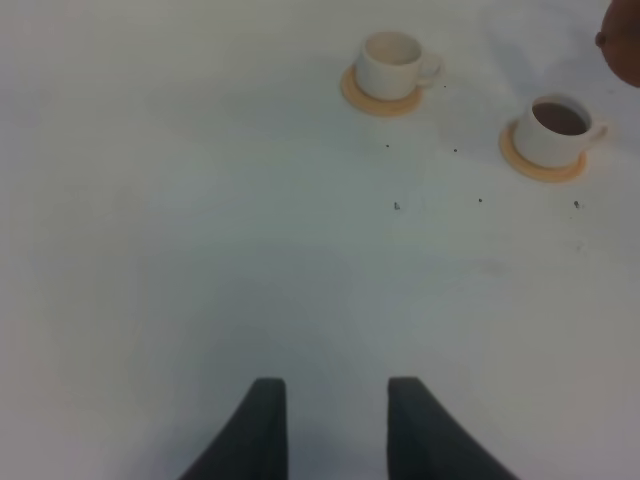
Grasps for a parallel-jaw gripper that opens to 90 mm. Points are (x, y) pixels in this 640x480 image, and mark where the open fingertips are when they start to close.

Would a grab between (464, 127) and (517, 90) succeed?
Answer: No

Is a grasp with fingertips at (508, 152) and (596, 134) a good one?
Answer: Yes

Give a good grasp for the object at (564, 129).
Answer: [[504, 123], [600, 159]]

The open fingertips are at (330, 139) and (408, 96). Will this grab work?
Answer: No

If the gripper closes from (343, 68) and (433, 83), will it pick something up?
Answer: Yes

